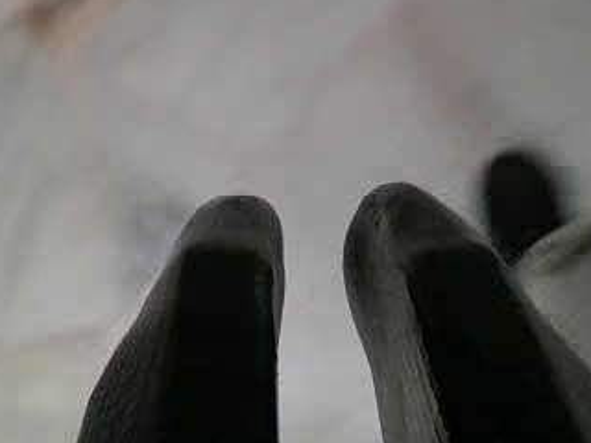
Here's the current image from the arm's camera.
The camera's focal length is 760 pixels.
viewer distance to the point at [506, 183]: 0.630 metres
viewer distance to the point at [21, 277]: 0.761 metres
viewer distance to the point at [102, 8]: 0.722 metres
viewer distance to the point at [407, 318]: 0.071 metres
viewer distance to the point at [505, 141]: 0.629 metres
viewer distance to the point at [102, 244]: 0.730 metres
